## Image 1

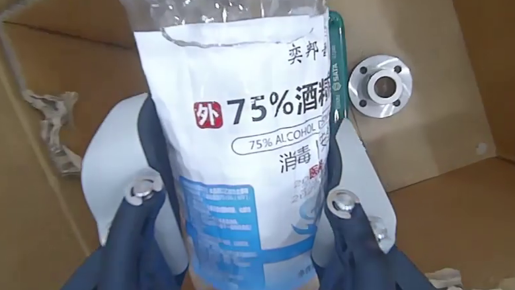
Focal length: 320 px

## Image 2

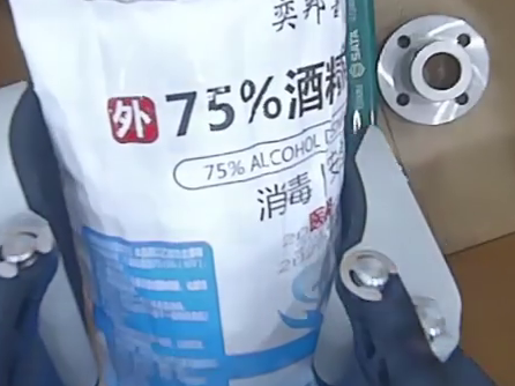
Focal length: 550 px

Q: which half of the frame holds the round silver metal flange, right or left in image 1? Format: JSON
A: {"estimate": "right"}
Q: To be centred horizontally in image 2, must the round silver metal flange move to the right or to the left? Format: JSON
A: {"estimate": "left"}
